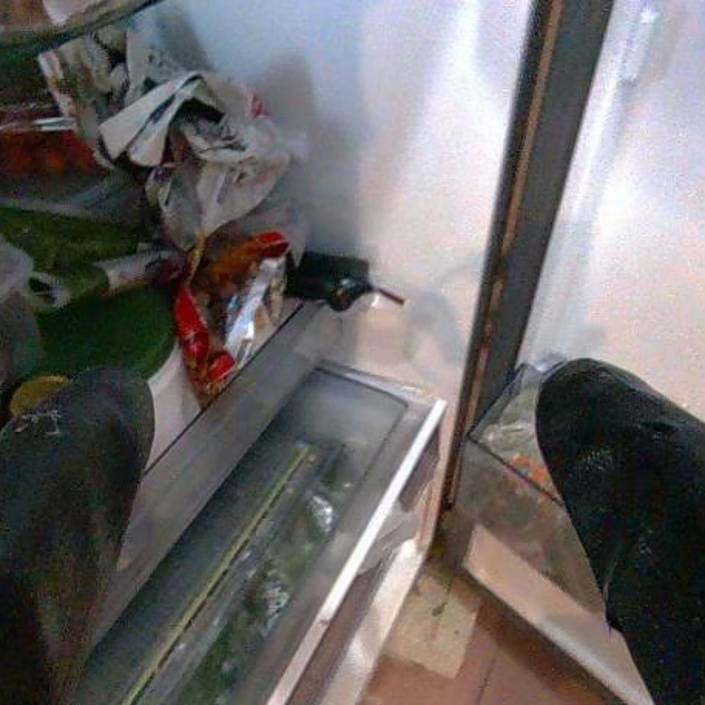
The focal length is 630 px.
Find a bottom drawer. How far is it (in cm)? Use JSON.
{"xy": [207, 654], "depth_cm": 46.7}
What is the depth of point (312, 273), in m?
0.513
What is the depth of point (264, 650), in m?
0.471
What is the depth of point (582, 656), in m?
0.715
